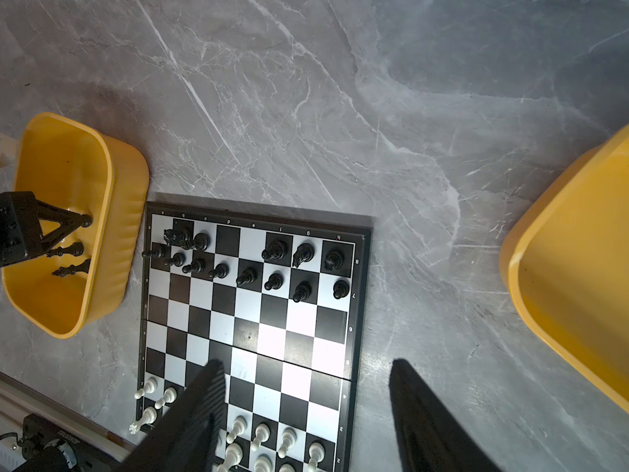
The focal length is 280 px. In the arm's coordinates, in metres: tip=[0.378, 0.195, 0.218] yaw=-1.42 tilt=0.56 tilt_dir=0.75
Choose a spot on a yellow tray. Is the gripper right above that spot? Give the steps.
Yellow tray: at (609, 251)
Going straight down, the gripper lands at: (369, 266)
Error right in the image ≈ 0.188 m
Error up in the image ≈ 0.020 m
Image right, in the arm's axes = (cos(yaw), sin(yaw)) = (cos(-1.42), sin(-1.42)) = (0.150, -0.989)
Image up, in the arm's axes = (-sin(yaw), cos(yaw)) = (0.989, 0.150)
Move = error right * image right + error up * image up = 0.188 * (0.150, -0.989) + 0.020 * (0.989, 0.150) = (0.048, -0.183) m
Target = tip + move = (0.378, 0.195) + (0.048, -0.183) = (0.426, 0.012) m
Distance to move = sqrt(0.048^2 + (-0.183)^2) = 0.189 m
Lined up (within 0.02 m)? 0.189 >= 0.02, so no
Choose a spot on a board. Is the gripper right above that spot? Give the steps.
Board: at (286, 347)
Going straight down, the gripper lands at: (369, 266)
Error right in the image ≈ -0.086 m
Error up in the image ≈ -0.086 m
Image right, in the arm's axes = (cos(yaw), sin(yaw)) = (cos(-1.42), sin(-1.42)) = (0.150, -0.989)
Image up, in the arm's axes = (-sin(yaw), cos(yaw)) = (0.989, 0.150)
Move = error right * image right + error up * image up = -0.086 * (0.150, -0.989) + (-0.086) * (0.989, 0.150) = (-0.098, 0.072) m
Target = tip + move = (0.378, 0.195) + (-0.098, 0.072) = (0.280, 0.267) m
Distance to move = sqrt((-0.098)^2 + 0.072^2) = 0.122 m
Lined up (within 0.02 m)? 0.122 >= 0.02, so no
